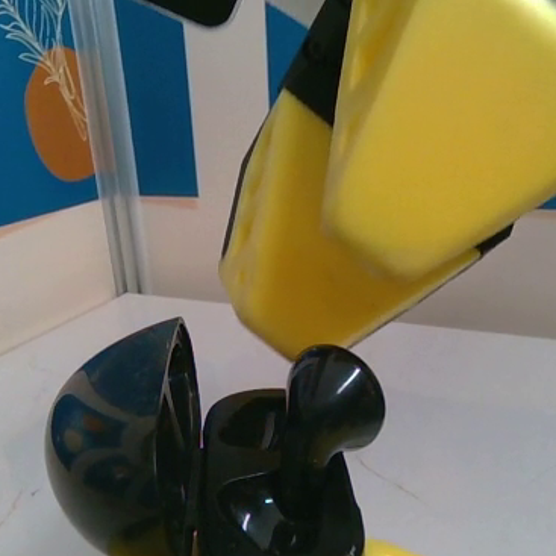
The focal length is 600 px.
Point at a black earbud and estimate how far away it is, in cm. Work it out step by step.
Pixel: (335, 399)
Endpoints: (284, 429), (372, 439)
Span in pixels = √((372 − 284)² + (439 − 429)²) = 89 px
Real span ≈ 1.2 cm
Depth = focal length × real span / span in pixels = 600 × 1.2 / 89 = 8.1 cm
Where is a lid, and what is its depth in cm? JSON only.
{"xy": [123, 418], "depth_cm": 6.8}
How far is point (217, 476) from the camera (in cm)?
7.9
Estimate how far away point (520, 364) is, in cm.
58.2
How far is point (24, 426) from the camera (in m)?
0.51
